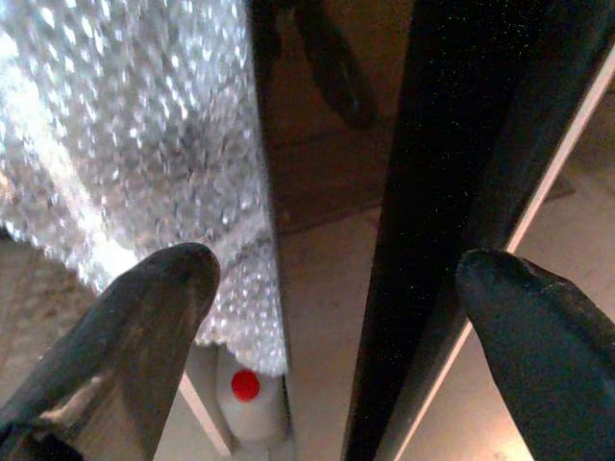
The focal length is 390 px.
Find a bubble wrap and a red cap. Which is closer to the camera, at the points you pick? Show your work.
Bubble wrap: at (131, 151), depth ≈ 12.3 cm
Red cap: at (246, 386), depth ≈ 58.0 cm
Compare the depths: 12.3 < 58.0
Closer to the camera: bubble wrap
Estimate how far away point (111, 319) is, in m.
0.062
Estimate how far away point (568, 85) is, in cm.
7.9
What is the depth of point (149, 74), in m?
0.108
